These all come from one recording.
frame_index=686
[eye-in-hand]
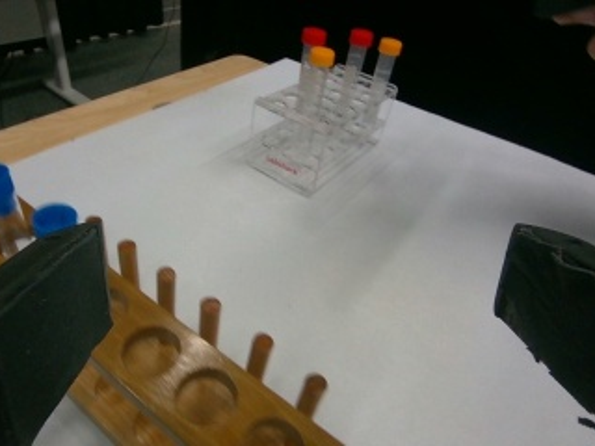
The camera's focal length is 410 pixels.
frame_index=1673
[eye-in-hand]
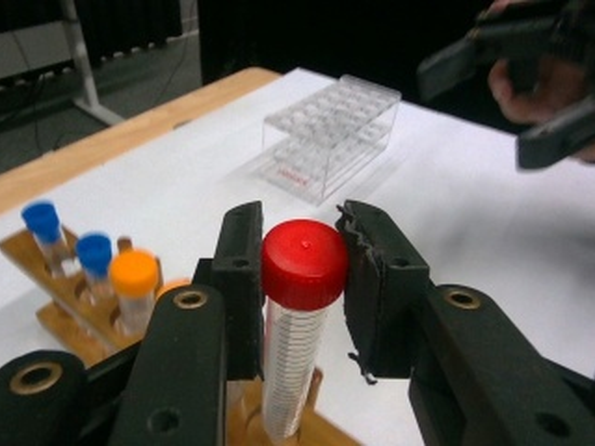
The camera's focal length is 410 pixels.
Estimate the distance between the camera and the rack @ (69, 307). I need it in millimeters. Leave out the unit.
202
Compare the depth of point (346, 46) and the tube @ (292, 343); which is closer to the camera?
tube @ (292, 343)
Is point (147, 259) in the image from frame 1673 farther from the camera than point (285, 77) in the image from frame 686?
No.
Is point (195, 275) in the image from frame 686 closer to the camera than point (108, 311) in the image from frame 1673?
No.
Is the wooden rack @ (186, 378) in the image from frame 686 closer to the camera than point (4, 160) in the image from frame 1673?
Yes.
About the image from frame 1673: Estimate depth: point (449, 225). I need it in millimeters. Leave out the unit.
419
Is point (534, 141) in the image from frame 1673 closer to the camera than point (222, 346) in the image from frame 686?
Yes.
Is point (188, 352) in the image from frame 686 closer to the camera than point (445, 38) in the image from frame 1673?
Yes.
